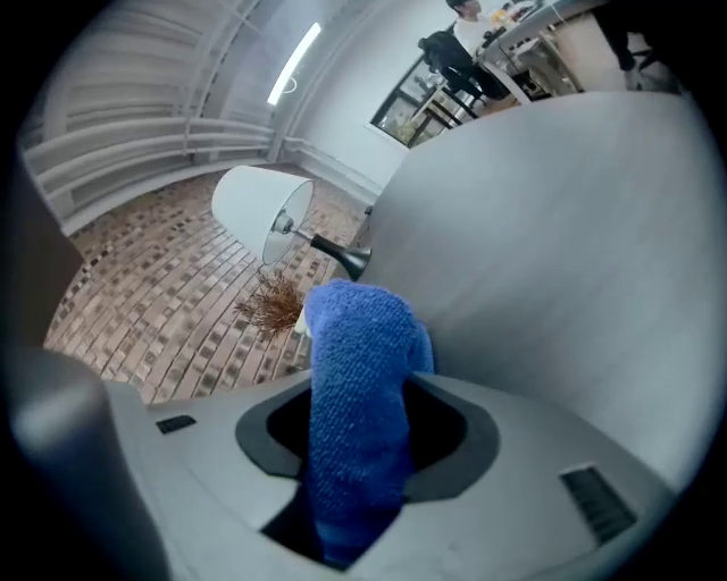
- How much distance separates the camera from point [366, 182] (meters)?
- 2.967 m
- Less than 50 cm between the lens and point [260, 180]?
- yes
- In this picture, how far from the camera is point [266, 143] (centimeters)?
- 204.5 cm
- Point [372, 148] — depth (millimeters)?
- 2604 mm
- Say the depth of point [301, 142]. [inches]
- 96.2 in
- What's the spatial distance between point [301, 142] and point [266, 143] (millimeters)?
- 671 mm
